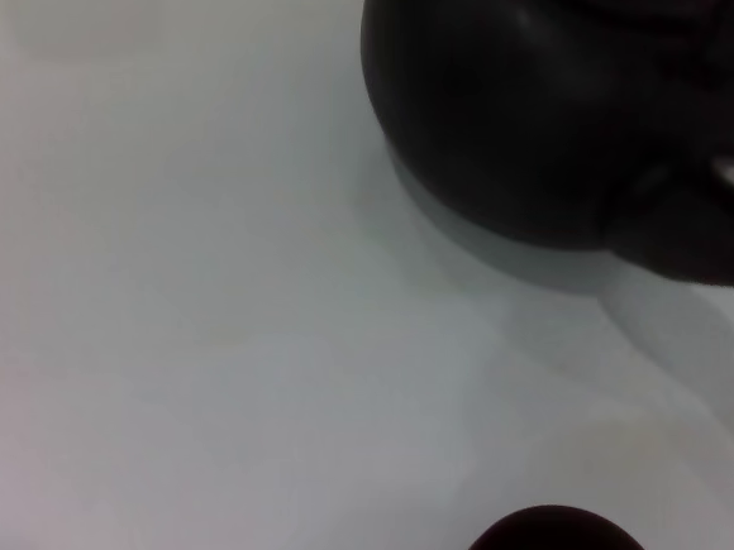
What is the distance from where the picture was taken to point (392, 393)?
21.5 cm

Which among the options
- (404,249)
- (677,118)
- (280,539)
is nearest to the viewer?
(677,118)

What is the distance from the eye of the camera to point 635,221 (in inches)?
6.97

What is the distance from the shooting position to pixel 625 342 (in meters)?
0.23

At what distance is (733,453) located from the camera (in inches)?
8.70

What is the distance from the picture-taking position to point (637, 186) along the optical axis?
174 mm

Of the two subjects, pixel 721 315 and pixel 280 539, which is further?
pixel 721 315

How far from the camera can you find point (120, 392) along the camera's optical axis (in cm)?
20.6

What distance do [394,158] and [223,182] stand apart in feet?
0.18

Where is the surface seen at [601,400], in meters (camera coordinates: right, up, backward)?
(0.068, -0.036, -0.223)

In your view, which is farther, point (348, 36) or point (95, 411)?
point (348, 36)

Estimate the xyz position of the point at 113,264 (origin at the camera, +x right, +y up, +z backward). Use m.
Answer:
(-0.073, 0.003, -0.222)

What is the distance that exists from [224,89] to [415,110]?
9.2 centimetres

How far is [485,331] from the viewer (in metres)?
0.23

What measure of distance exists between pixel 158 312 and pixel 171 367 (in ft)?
0.06

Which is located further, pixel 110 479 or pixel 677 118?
pixel 110 479

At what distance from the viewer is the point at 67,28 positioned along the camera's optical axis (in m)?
0.26

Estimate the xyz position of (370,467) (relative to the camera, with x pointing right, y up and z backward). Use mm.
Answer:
(1, -51, -205)

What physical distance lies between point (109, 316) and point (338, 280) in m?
0.07

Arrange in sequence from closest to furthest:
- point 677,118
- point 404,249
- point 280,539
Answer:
point 677,118 < point 280,539 < point 404,249

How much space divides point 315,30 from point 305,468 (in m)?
0.15

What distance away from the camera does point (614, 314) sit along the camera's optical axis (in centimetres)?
23.6

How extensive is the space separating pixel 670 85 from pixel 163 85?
0.525ft
